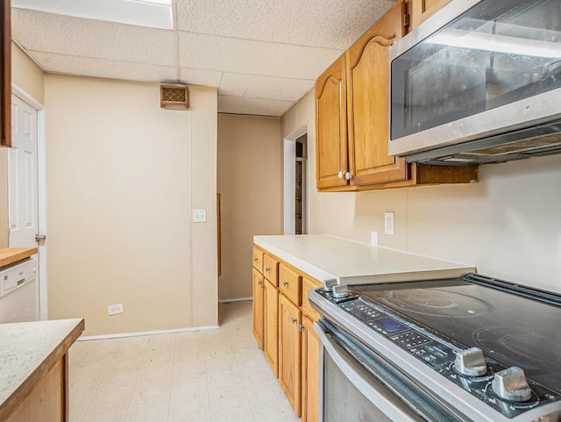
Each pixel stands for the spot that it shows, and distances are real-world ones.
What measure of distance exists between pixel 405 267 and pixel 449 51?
840mm

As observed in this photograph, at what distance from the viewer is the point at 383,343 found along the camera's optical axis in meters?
0.77

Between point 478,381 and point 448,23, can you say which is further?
point 448,23

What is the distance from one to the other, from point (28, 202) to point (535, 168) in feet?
10.4

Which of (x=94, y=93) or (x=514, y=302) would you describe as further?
(x=94, y=93)

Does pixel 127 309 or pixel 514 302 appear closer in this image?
pixel 514 302

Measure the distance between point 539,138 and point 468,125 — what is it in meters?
0.17

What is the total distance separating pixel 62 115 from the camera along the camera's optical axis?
8.96 ft

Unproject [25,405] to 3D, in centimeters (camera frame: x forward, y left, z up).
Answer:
(70, 55, -42)

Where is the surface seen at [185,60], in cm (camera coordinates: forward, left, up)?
(243, 71, 113)

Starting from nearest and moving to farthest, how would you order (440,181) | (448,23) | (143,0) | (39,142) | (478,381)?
1. (478,381)
2. (448,23)
3. (440,181)
4. (143,0)
5. (39,142)

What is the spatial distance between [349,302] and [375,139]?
2.63 ft

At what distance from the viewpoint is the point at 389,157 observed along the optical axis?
1.40m

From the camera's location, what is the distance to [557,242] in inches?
40.9

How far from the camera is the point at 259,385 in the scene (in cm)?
212

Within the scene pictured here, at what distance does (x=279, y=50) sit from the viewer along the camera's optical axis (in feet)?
7.41

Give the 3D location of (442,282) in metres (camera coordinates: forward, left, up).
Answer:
(1.28, -0.64, -0.28)

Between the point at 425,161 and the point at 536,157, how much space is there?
34cm

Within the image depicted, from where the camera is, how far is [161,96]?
2871 mm

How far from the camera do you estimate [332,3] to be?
1.72 metres

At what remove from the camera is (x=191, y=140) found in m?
3.01

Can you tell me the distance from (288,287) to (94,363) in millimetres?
1722

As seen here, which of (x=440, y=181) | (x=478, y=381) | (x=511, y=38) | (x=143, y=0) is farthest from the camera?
(x=143, y=0)
